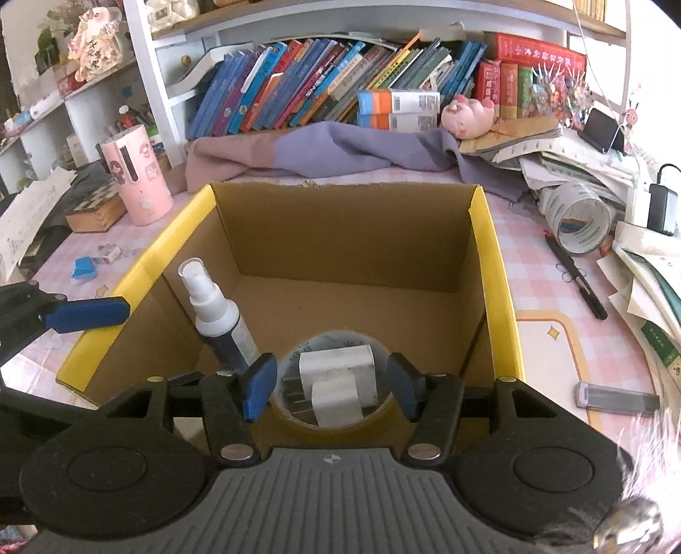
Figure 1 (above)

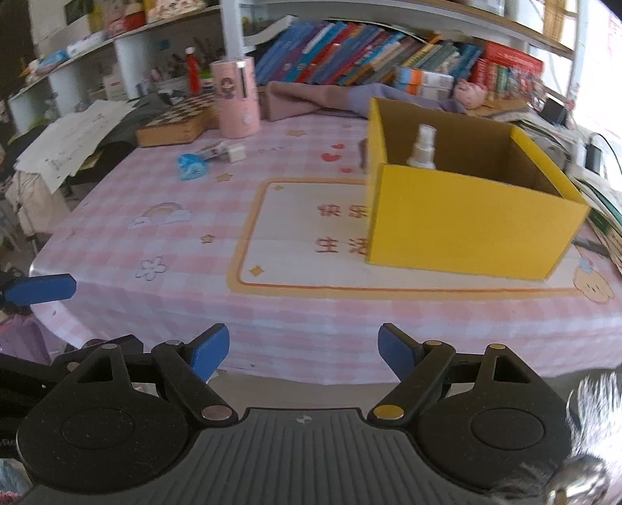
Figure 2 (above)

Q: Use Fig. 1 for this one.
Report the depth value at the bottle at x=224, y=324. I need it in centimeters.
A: Maybe 20.7 cm.
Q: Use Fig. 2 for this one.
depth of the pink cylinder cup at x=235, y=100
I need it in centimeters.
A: Approximately 49.7 cm.
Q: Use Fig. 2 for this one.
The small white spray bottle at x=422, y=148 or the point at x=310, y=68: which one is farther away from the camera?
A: I'd go with the point at x=310, y=68.
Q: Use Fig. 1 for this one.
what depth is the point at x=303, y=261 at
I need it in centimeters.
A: Looks like 31.8 cm.
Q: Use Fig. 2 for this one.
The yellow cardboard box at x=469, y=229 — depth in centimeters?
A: Roughly 25.3 cm from the viewpoint.
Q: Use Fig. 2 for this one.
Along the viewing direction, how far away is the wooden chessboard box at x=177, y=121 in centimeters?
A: 53.9 cm.
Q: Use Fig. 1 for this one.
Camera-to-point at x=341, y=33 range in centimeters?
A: Maybe 47.9 cm.
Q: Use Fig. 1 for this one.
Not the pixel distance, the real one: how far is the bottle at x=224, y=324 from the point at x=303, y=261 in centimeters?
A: They're about 13.0 cm apart.
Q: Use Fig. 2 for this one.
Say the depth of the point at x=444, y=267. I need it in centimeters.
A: That's 29.5 cm.
